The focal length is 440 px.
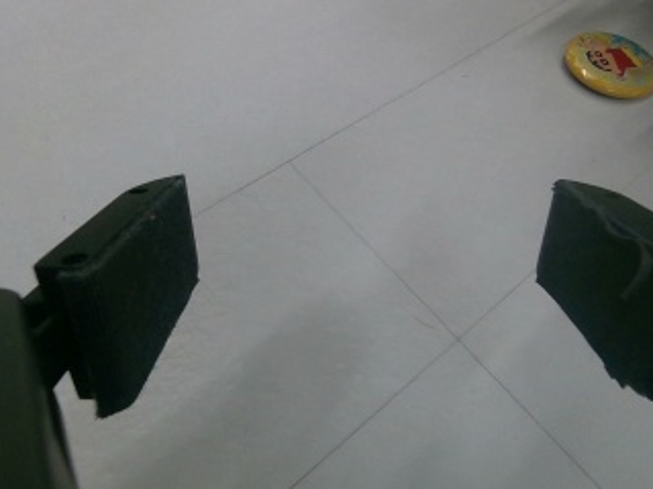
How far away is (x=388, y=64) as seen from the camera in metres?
0.204

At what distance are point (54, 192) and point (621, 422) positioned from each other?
8.07 inches

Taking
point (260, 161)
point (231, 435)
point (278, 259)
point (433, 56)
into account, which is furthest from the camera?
point (433, 56)

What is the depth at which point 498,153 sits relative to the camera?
179 millimetres

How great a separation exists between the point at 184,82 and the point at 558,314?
176 mm

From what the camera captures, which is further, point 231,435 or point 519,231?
point 519,231

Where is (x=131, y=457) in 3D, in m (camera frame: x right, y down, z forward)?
(-0.053, 0.058, 0.122)

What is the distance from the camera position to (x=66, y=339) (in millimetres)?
74

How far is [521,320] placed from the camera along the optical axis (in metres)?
0.143

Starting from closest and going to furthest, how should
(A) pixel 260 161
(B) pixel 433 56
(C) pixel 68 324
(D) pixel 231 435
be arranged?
(C) pixel 68 324
(D) pixel 231 435
(A) pixel 260 161
(B) pixel 433 56

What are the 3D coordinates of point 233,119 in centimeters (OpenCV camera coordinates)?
(-3.9, -5.2, 18.6)

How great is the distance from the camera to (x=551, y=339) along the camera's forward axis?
0.140m

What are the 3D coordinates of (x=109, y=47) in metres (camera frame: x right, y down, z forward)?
(-0.100, -0.091, 0.206)

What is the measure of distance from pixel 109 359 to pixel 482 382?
0.105 metres

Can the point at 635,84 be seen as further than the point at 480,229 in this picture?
Yes

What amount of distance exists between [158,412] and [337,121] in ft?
0.418

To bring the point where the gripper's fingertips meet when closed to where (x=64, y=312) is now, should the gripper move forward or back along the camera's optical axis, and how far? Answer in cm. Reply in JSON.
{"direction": "back", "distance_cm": 3.6}

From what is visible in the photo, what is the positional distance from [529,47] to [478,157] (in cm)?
8.0

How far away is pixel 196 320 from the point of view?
0.465ft

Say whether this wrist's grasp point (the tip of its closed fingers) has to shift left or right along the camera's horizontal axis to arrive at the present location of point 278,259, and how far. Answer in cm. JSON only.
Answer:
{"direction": "left", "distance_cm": 2.4}

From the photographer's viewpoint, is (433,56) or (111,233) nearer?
(111,233)

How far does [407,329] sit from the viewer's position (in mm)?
142

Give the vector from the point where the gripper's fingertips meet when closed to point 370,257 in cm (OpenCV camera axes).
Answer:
(0.8, 0.9, 4.7)

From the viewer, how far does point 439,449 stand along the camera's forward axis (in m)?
0.124

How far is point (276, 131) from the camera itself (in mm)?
183

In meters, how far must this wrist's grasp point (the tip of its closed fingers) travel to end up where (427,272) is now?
0.054

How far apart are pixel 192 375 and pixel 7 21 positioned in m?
0.201
